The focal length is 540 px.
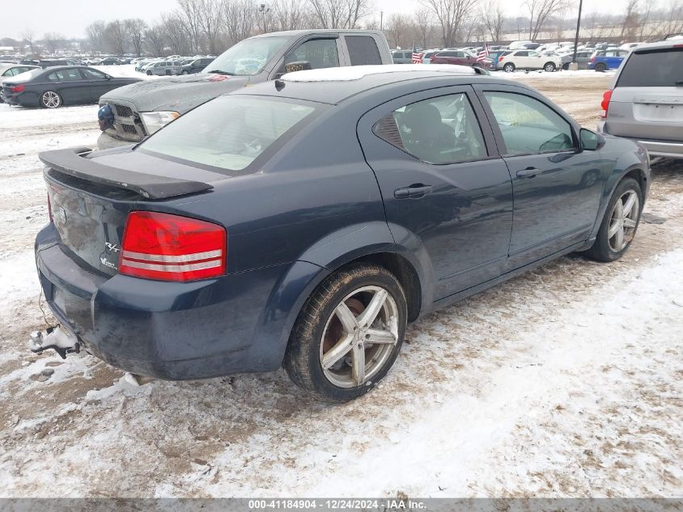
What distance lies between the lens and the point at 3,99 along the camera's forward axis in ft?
61.8

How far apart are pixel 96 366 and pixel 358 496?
1.84 metres

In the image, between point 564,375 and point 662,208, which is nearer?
point 564,375

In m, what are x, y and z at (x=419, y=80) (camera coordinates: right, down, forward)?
(0.47, -1.06, 3.24)

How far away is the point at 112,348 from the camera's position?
2.33 metres

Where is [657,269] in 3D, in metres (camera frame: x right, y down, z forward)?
(2.61, 0.11, 4.44)

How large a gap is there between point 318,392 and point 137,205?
1.26 m

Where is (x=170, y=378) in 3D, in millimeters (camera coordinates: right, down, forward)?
(-748, 534, 2351)

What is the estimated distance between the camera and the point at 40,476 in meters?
2.39

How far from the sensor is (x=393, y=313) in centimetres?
297

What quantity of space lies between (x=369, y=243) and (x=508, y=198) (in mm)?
1202

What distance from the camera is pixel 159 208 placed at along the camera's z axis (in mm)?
2212

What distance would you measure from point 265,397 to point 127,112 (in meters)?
4.58

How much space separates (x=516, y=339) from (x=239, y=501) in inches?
79.7

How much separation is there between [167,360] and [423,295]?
1.49m

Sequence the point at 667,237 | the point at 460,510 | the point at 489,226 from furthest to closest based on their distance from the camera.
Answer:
the point at 667,237 > the point at 489,226 > the point at 460,510

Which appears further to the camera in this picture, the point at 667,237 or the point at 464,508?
the point at 667,237

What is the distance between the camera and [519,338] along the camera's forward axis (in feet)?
11.4

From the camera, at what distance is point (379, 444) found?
2.56m

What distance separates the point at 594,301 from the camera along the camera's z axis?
155 inches

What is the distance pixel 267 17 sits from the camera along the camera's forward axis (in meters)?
69.2

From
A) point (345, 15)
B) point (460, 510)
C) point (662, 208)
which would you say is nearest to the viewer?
point (460, 510)

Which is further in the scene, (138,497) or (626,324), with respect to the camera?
(626,324)
